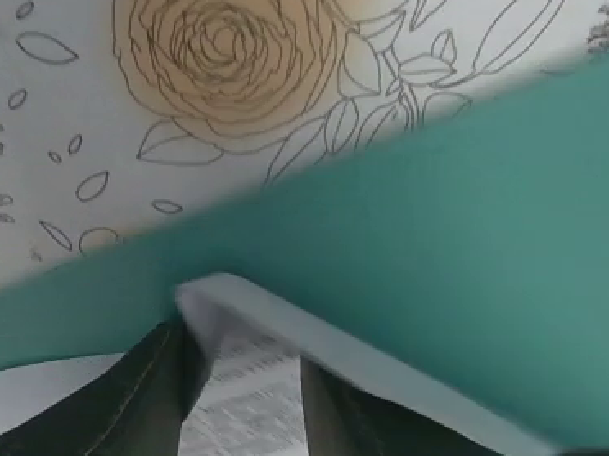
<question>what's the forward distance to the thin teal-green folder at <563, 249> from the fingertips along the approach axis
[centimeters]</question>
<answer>0.8</answer>
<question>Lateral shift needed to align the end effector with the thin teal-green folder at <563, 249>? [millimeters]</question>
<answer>69 to the right</answer>
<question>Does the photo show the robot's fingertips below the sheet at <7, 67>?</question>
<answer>yes</answer>
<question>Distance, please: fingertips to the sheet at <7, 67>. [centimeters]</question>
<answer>7.6</answer>
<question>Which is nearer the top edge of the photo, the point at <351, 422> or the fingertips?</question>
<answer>the fingertips</answer>
